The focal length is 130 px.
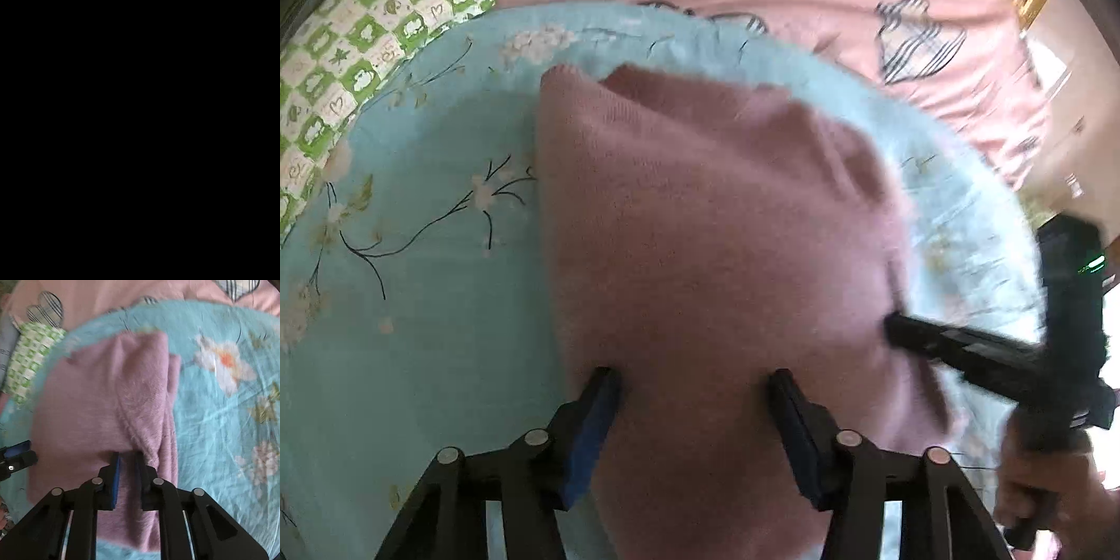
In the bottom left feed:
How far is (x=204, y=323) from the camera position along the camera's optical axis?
0.194 meters

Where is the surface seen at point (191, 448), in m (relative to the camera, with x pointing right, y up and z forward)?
(0.063, -0.034, 0.149)

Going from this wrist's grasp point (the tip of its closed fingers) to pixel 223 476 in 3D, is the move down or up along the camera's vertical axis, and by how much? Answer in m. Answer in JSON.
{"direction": "down", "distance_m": 0.027}

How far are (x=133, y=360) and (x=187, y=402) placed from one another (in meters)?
0.089

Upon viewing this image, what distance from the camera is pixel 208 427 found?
0.154m

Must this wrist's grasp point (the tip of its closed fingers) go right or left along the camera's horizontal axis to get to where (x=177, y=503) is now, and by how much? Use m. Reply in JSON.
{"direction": "right", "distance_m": 0.031}

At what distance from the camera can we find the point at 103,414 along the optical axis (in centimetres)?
13.6

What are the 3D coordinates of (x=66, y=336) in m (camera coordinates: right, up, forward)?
(-0.250, 0.298, 0.351)

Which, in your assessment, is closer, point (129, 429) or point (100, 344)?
point (129, 429)

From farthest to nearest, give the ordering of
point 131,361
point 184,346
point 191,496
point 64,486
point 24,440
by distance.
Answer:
point 24,440 → point 184,346 → point 131,361 → point 64,486 → point 191,496

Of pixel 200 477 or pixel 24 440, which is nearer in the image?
pixel 200 477

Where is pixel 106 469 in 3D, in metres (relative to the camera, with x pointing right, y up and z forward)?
(-0.025, -0.037, 0.093)

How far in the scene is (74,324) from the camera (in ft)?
1.120

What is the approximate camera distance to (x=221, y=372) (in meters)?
0.170

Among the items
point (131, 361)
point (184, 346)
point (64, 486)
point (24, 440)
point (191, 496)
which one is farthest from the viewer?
point (24, 440)

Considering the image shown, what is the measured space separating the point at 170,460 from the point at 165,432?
0.027 m

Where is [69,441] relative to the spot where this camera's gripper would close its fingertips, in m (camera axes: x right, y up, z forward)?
(-0.071, 0.015, 0.009)

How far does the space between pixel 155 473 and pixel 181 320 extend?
0.921 ft

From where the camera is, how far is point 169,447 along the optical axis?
0.400 feet

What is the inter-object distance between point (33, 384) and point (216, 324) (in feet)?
1.872

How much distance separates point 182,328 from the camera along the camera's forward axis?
20.3 cm

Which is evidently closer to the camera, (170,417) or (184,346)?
(170,417)

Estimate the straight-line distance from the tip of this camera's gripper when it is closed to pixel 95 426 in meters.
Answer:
0.048

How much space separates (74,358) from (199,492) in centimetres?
28.9

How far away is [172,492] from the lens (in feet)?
0.224

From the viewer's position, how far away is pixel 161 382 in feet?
0.434

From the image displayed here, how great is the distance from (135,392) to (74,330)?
1.371ft
